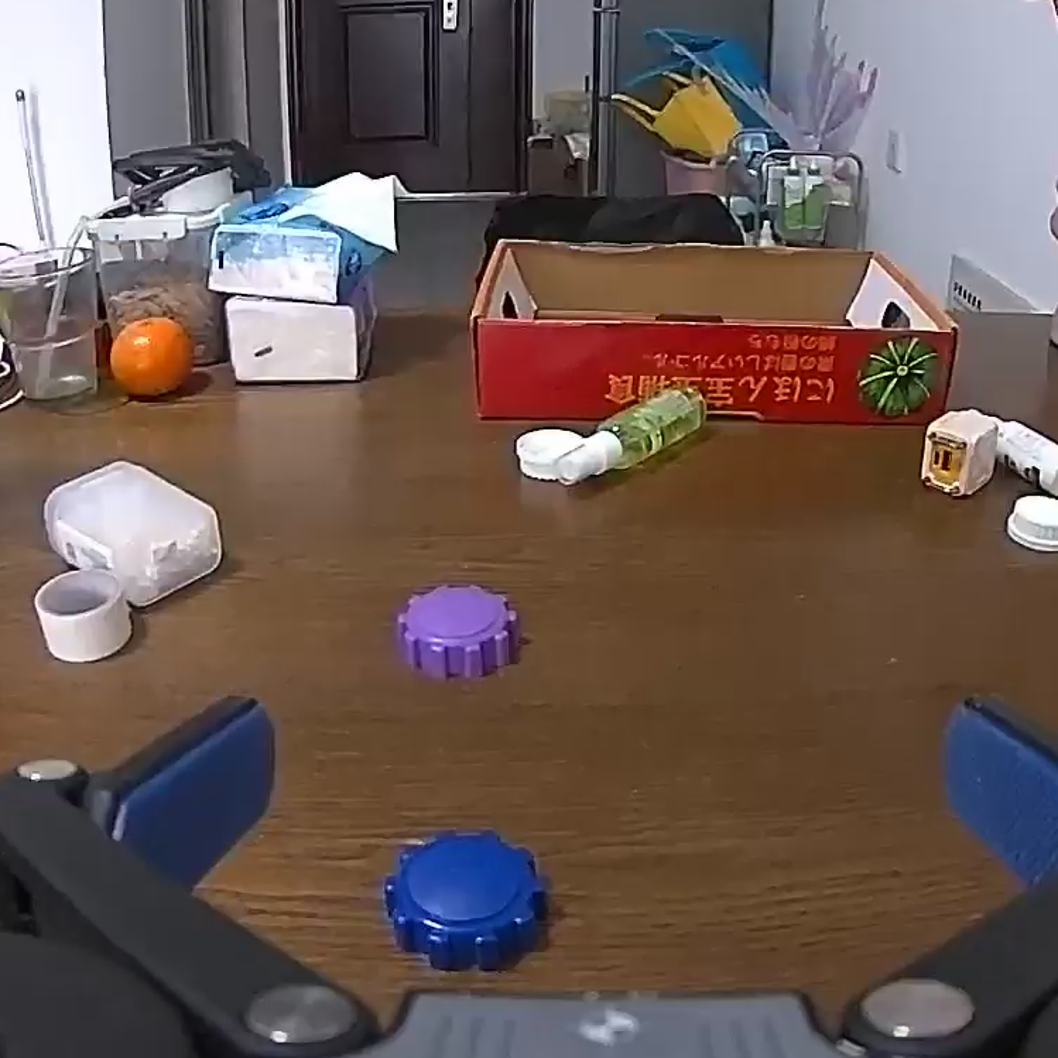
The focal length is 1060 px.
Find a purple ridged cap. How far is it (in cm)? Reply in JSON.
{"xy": [459, 630], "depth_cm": 46.8}
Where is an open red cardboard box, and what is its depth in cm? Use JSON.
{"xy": [714, 341], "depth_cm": 70.4}
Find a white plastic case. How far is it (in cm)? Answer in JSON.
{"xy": [134, 531], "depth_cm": 50.1}
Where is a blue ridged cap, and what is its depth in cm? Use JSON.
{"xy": [466, 899], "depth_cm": 32.3}
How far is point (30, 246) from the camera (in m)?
2.815
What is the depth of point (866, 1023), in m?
0.059
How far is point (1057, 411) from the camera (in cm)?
77.6
